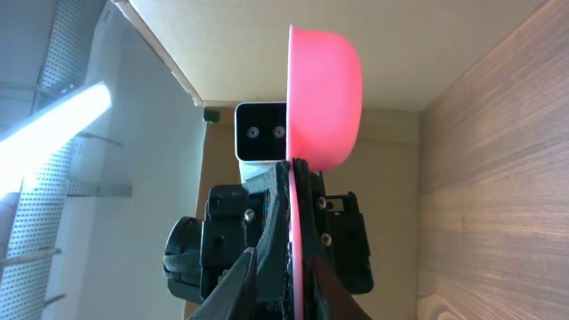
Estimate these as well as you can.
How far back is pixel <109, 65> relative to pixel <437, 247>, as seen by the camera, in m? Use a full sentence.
The camera's distance to pixel <109, 65> is greater than its distance to pixel <437, 247> by 1.40 m.
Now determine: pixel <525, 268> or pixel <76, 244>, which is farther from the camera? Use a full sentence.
Depth comparison of pixel <525, 268> and pixel <76, 244>: the farther is pixel <76, 244>.
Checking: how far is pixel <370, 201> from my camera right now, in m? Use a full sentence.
The range from the camera to pixel <370, 201> is 0.92 m.
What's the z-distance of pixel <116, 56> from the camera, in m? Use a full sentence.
The camera sees pixel <116, 56> at a depth of 2.22 m.
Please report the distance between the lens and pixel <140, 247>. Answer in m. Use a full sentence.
Measured from the camera, pixel <140, 247> is 2.10 m away.
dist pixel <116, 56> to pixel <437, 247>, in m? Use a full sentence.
As the crow flies, pixel <116, 56> to pixel <437, 247> is 2.47 m.
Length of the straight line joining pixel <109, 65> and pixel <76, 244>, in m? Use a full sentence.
The distance of pixel <109, 65> from pixel <76, 244> is about 1.35 m.
